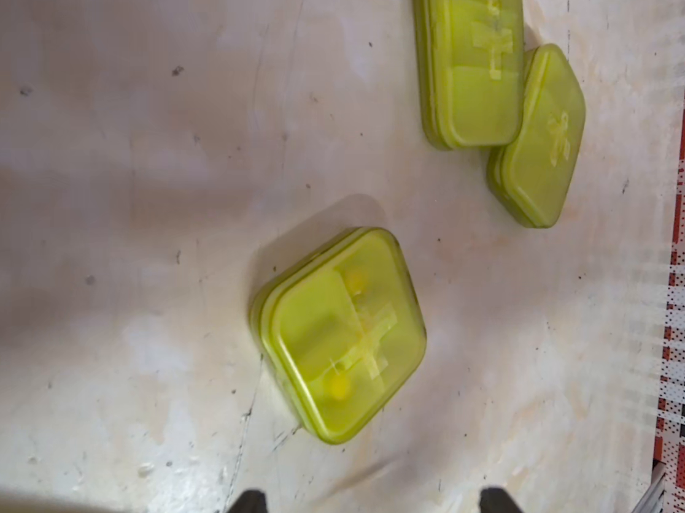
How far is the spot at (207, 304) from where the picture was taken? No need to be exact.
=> 150 mm
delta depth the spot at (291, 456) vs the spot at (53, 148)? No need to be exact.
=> 55 mm
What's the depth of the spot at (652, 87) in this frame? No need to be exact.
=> 439 mm
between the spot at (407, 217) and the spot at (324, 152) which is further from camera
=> the spot at (407, 217)
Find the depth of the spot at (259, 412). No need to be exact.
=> 165 mm
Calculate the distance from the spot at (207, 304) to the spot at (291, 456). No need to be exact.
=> 74 mm
